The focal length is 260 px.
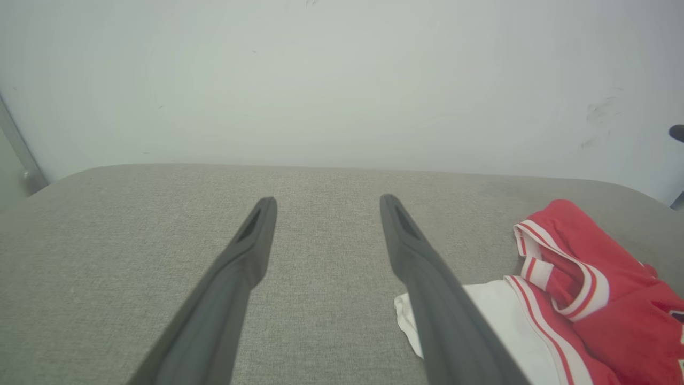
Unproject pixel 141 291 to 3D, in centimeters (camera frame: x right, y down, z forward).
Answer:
(-17.3, 9.3, 22.2)

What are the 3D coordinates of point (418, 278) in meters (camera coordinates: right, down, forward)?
(0.021, 0.025, 0.070)

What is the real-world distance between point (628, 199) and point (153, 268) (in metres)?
0.75

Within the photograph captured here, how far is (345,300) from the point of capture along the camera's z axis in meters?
0.23

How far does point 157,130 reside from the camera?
0.57 meters

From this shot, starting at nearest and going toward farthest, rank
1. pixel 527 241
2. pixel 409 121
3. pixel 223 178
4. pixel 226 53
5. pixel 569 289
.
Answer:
pixel 569 289 < pixel 527 241 < pixel 223 178 < pixel 226 53 < pixel 409 121

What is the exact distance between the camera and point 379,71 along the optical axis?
0.55 metres

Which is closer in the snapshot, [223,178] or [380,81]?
[223,178]

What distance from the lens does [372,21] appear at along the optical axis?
50.0 centimetres

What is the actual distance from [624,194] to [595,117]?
27.3cm

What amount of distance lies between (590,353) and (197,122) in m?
0.69

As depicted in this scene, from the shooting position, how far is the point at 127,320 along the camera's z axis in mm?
200

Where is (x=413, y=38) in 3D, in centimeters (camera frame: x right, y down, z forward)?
(14.8, -29.4, 52.1)

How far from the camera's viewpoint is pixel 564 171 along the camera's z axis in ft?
2.38

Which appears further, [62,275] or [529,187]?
[529,187]

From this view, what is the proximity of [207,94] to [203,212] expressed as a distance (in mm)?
336

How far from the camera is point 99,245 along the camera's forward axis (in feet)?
0.86

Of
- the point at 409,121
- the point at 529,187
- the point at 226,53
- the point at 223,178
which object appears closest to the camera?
the point at 223,178

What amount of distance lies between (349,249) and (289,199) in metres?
0.12

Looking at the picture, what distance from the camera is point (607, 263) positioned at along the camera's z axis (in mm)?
232

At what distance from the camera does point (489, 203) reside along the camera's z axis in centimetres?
38.3

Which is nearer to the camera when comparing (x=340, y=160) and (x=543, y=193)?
(x=543, y=193)

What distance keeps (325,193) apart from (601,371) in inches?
12.25
